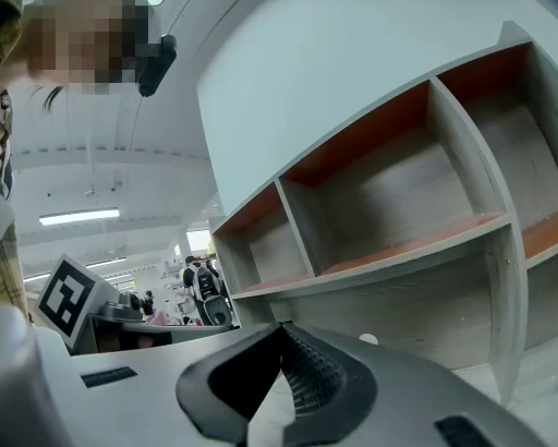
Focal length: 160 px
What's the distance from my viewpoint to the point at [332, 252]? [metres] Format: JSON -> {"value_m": 0.353}
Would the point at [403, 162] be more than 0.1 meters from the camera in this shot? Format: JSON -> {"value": true}
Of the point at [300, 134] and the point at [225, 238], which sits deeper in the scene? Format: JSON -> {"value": "point at [225, 238]"}
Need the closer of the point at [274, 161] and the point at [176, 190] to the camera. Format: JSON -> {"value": "point at [274, 161]"}
